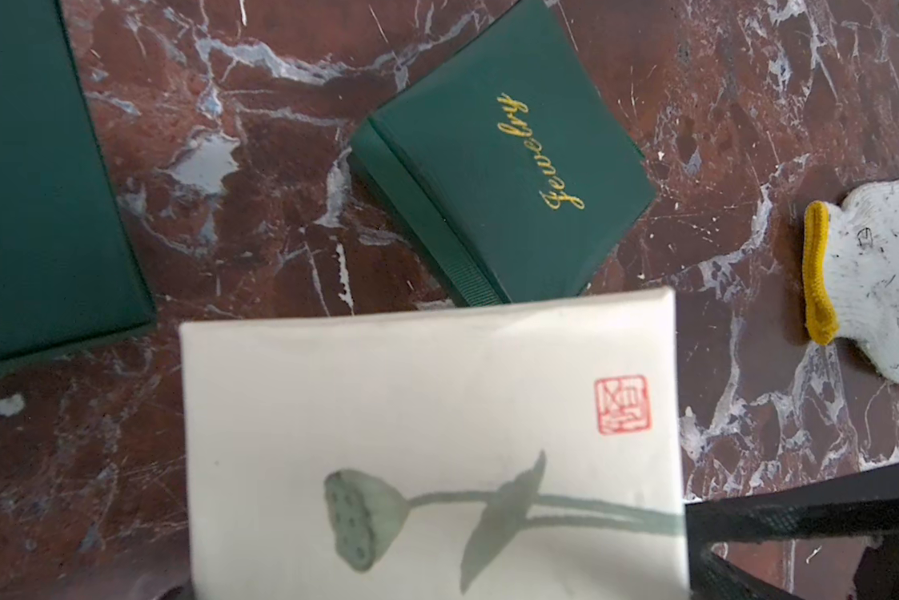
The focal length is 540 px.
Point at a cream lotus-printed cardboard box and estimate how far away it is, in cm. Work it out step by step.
Pixel: (439, 548)
Edges: (193, 573), (684, 543)
Apparent size = sqrt((684 - 193)^2 + (573 - 543)^2) = 492 px
Physical size ≈ 8.2 cm
Depth = focal length * physical size / apparent size = 540 * 8.2 / 492 = 9.0 cm
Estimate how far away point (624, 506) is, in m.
0.09
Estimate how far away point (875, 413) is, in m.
0.35
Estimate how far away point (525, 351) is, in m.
0.09
